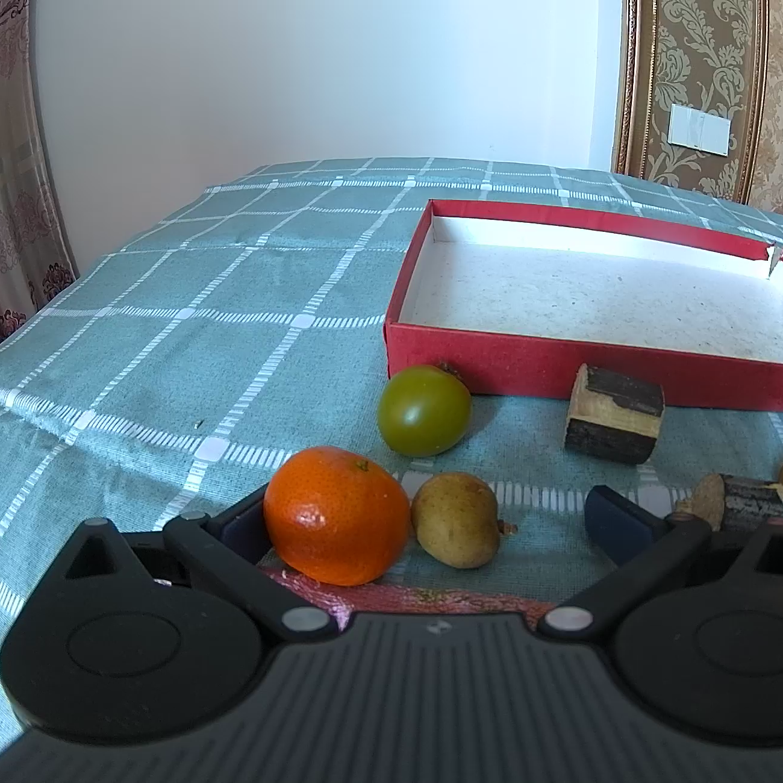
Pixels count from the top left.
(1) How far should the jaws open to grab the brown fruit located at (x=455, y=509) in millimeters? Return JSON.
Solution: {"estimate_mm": 25}
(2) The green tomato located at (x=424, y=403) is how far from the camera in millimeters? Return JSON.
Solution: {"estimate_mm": 156}
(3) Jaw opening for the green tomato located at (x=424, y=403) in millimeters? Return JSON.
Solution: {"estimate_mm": 33}
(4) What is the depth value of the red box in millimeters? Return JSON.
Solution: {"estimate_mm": 173}
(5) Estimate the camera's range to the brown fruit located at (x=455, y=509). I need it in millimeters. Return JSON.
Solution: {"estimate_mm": 124}
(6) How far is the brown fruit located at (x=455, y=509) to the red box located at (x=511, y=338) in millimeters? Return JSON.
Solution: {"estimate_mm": 76}
